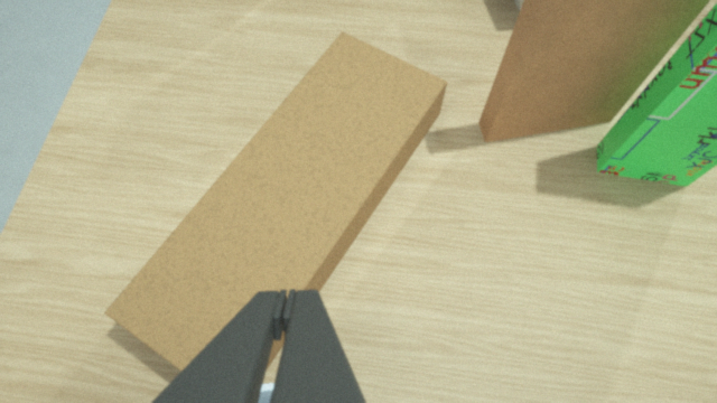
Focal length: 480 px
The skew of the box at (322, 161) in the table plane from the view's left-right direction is 57°.
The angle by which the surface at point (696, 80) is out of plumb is 0°.
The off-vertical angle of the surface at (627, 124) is 0°.
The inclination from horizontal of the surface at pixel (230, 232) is 0°.
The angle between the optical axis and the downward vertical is 25°.
